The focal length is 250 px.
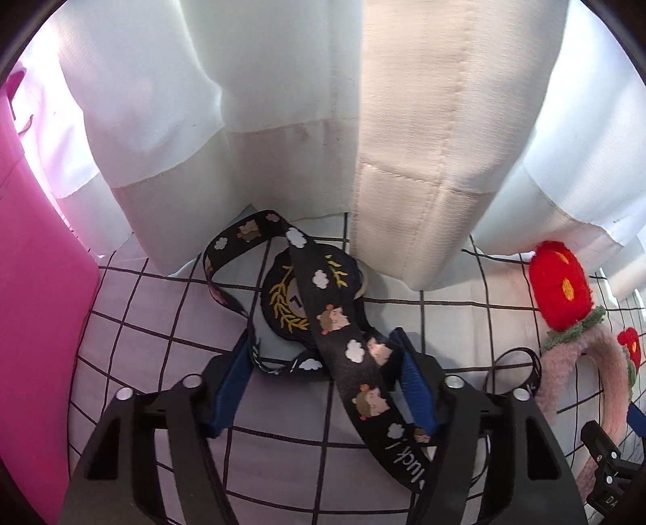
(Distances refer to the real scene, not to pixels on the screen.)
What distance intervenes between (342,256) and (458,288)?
73 millimetres

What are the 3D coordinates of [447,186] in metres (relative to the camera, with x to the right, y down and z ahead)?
(0.045, -0.030, 0.077)

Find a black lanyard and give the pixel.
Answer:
(347,343)

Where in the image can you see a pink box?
(36,323)

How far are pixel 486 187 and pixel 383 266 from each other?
7.0 cm

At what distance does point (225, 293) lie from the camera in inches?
5.30

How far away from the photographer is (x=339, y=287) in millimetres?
113

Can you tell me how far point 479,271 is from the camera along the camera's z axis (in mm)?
136

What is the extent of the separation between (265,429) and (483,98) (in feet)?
0.501

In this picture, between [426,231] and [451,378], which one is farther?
[426,231]

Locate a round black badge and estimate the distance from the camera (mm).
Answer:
(291,301), 124 mm

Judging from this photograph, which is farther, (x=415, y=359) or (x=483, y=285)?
(x=483, y=285)

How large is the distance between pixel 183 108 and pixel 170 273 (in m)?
0.105

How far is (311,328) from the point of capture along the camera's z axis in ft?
0.342

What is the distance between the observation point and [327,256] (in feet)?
0.401

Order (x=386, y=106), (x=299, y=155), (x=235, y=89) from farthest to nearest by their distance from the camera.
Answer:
(x=299, y=155) → (x=235, y=89) → (x=386, y=106)

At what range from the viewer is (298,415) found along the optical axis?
0.101m

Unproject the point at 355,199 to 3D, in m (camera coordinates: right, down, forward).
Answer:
(0.015, -0.032, 0.110)

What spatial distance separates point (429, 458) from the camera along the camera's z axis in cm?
8.0

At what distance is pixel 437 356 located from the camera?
112mm
